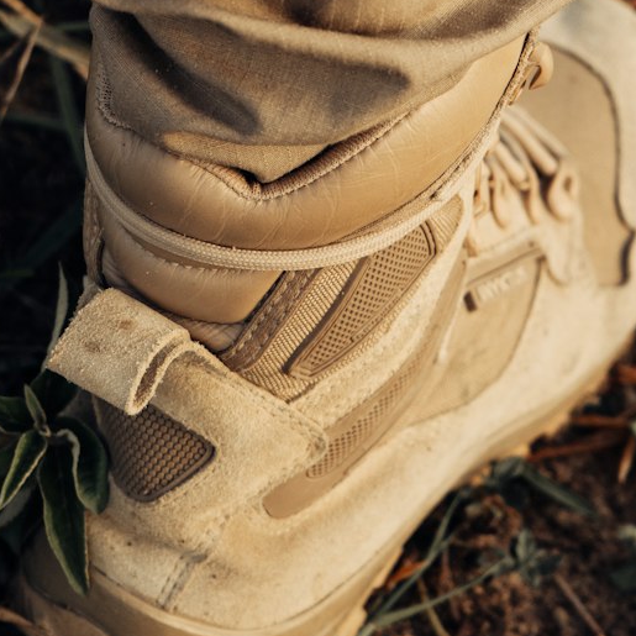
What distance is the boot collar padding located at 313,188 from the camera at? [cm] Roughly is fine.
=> 56
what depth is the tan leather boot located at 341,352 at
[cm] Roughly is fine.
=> 61
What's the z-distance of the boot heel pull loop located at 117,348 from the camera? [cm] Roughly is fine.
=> 58
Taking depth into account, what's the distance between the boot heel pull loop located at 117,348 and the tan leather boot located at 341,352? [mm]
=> 74
